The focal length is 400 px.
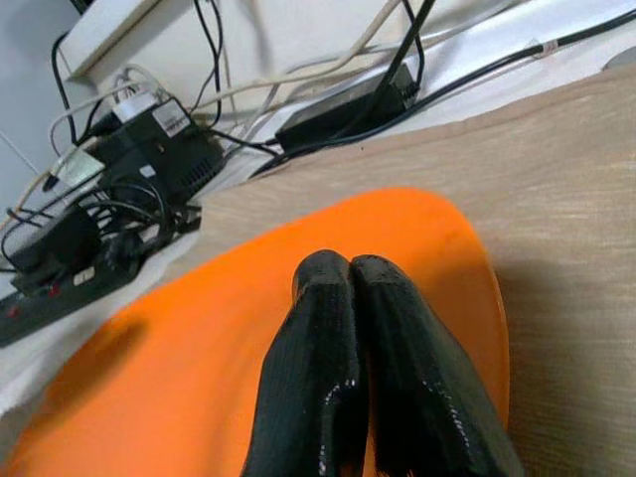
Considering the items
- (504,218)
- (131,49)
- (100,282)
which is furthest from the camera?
(131,49)

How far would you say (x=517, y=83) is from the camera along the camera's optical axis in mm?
279

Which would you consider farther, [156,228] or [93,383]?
[156,228]

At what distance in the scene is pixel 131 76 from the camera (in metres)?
0.576

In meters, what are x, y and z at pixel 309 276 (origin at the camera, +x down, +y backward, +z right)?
(0.008, -0.079, -0.002)

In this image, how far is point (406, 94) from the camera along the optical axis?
33.6cm

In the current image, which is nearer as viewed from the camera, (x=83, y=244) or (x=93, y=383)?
(x=93, y=383)

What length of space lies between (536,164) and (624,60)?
0.111 m

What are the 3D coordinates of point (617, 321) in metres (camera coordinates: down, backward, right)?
(0.023, -0.105, 0.080)

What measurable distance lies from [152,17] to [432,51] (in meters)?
0.357

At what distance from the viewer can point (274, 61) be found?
438 millimetres

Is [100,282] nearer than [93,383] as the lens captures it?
No

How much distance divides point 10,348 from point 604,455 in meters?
0.487

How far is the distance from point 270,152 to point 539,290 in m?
0.359

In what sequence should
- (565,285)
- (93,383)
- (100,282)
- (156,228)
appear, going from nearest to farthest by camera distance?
(565,285), (93,383), (100,282), (156,228)

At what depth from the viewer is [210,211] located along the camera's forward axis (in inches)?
14.05

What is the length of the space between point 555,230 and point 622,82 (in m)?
0.108

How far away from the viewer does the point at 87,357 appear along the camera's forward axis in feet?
0.829

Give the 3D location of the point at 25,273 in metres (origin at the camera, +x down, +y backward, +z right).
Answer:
(0.035, -0.347, -0.258)

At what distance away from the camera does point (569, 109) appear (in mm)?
201

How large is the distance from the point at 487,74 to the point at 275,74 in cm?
23.7

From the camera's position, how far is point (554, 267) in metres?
0.129

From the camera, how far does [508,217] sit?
160 mm
